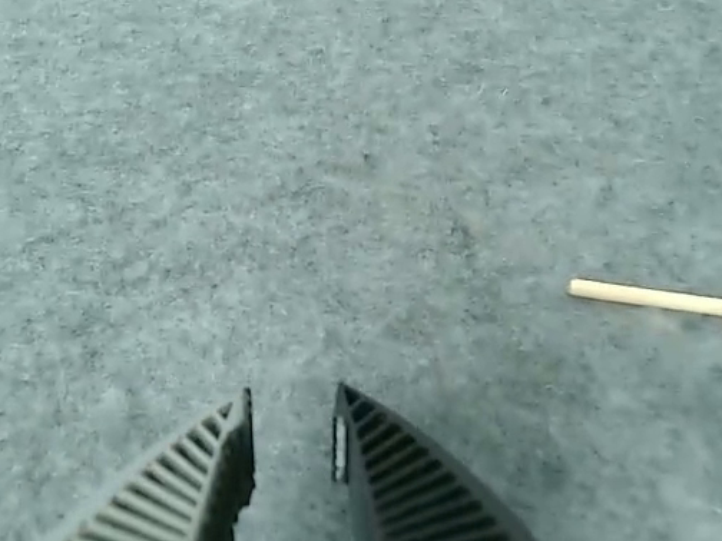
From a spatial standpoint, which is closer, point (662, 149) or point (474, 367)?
point (474, 367)

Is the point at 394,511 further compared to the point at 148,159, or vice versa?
the point at 148,159

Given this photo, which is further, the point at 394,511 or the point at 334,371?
the point at 334,371

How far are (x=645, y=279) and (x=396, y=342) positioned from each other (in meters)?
0.095

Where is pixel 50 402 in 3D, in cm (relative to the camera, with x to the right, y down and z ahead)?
(-9.7, 4.1, 19.7)

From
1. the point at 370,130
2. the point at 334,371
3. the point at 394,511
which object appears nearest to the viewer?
the point at 394,511

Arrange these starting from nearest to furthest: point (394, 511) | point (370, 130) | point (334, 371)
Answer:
point (394, 511), point (334, 371), point (370, 130)

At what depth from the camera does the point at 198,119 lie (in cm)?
25.8

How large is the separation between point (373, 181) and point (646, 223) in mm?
105

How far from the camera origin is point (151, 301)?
21.6 centimetres

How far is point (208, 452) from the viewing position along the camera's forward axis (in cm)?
10.6

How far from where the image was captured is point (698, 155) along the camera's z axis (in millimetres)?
278

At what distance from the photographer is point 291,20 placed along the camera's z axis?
0.955ft

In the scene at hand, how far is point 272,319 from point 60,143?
0.114 m

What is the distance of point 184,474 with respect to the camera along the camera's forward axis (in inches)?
3.92

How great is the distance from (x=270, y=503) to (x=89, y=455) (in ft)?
0.186

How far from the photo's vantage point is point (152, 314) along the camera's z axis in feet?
0.701

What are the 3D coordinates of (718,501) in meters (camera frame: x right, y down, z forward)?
(0.102, 0.066, 0.190)

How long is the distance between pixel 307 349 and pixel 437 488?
116mm

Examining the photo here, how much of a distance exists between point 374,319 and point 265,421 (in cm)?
5.1

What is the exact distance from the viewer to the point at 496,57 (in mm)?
293

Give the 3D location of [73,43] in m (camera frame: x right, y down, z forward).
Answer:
(-0.122, -0.097, 0.273)

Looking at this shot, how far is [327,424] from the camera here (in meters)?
0.196
